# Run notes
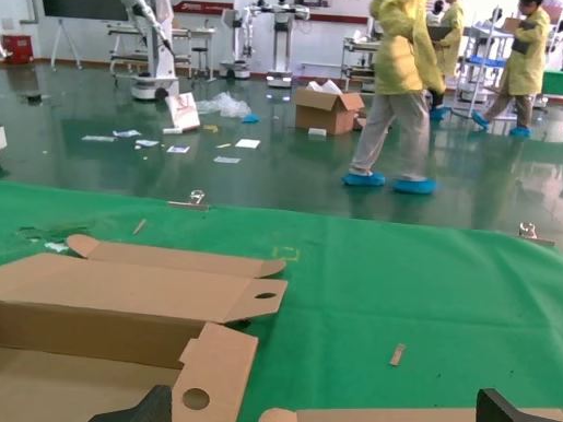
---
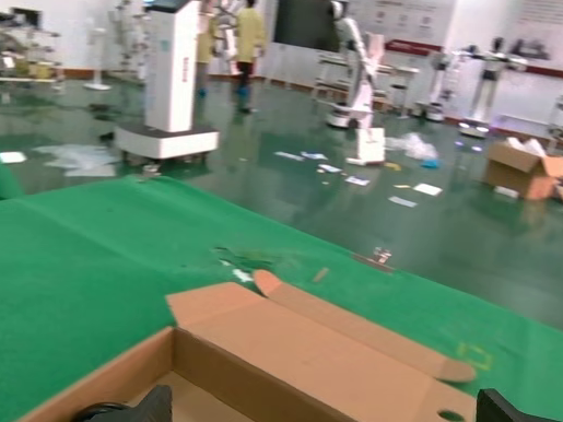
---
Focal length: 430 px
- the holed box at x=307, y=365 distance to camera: 0.4 metres.
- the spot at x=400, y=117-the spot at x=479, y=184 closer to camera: The spot at x=479, y=184.
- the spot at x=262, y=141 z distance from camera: 4.1 metres.
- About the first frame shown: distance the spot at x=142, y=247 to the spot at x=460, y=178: 3.0 metres.
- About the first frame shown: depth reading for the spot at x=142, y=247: 0.6 metres.
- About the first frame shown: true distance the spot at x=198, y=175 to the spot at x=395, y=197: 1.4 metres.
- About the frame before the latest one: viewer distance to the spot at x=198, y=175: 3.1 metres.
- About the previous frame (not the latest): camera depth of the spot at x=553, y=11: 4.8 metres.
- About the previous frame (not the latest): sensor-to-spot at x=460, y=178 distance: 3.2 metres.
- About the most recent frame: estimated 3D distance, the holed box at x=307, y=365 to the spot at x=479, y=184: 4.0 metres.
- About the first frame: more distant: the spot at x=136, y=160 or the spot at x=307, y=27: The spot at x=307, y=27.
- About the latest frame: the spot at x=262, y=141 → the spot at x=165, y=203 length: 3.4 metres.
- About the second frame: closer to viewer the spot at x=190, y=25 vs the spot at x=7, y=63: The spot at x=190, y=25.
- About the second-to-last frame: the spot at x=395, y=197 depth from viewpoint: 2.9 metres.
